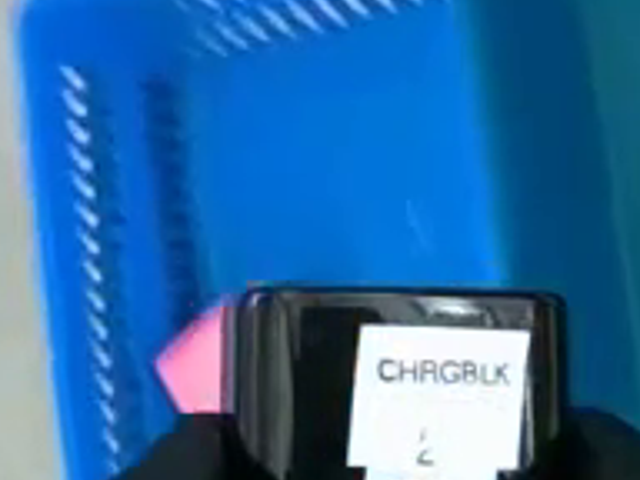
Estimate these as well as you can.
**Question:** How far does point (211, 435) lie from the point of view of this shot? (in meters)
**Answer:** Approx. 0.097 meters

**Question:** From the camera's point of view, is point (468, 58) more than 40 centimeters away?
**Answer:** Nope

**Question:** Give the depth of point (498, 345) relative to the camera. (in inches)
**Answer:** Approx. 3.7 inches

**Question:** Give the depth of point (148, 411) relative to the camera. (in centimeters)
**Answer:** Approx. 25.8 centimeters

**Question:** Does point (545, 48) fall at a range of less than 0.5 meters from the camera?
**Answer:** Yep

